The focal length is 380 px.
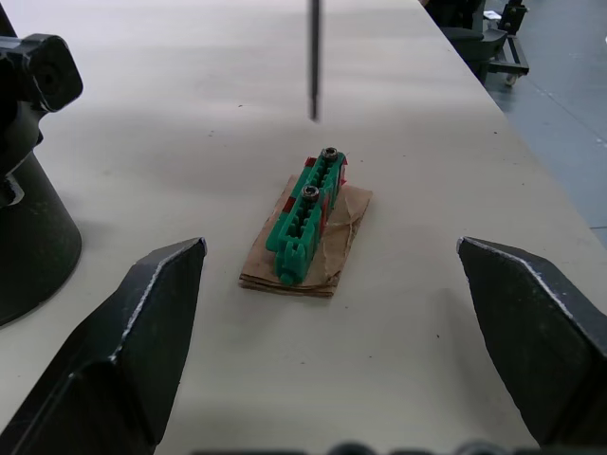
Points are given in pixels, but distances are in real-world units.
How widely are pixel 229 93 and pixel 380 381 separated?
0.162 meters

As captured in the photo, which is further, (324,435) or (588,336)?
(324,435)

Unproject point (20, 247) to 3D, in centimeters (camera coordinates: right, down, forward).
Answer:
(-7.2, 0.5, 9.4)

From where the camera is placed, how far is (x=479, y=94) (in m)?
0.198

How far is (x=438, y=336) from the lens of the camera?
0.098 m

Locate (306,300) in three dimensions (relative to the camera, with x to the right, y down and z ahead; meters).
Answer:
(0.001, 0.021, 0.106)

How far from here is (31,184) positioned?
0.310 feet

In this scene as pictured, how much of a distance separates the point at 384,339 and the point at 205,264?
58 mm

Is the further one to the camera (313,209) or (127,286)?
(313,209)

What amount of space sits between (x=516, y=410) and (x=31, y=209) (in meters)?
0.127

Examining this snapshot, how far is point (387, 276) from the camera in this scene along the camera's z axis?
4.43 inches

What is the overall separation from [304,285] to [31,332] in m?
0.075

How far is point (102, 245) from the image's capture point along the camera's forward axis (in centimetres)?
12.3

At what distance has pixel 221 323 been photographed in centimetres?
10.3

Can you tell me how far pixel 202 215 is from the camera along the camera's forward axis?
133mm

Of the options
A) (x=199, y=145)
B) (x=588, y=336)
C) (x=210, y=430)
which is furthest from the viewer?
(x=199, y=145)

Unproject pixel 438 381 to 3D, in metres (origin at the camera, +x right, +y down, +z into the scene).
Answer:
(0.033, 0.038, 0.090)

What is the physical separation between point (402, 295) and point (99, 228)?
102 millimetres

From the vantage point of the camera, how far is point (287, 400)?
0.287 feet

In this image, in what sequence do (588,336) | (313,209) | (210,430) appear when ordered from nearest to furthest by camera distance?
(588,336) < (210,430) < (313,209)

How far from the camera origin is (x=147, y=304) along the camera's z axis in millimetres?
63
